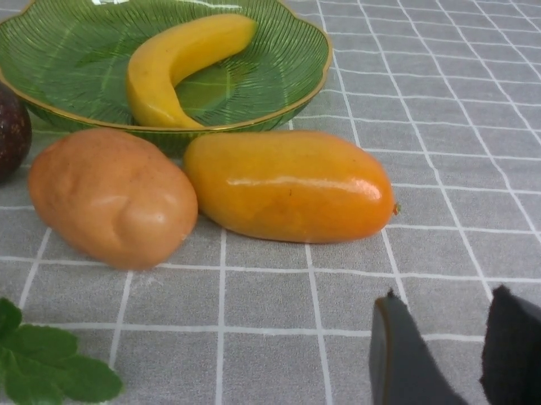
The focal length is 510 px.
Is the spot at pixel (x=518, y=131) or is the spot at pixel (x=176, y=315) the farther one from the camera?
The spot at pixel (x=518, y=131).
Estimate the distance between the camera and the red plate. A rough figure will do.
I can't see the red plate here.
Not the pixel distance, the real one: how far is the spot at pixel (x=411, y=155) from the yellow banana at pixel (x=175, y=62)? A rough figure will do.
19 centimeters.
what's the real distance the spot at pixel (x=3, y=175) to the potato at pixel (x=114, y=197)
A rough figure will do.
11 centimeters.
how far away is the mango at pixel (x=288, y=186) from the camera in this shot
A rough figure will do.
27 centimeters.
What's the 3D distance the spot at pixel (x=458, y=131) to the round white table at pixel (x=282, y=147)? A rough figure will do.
No round white table in view, so I can't say.
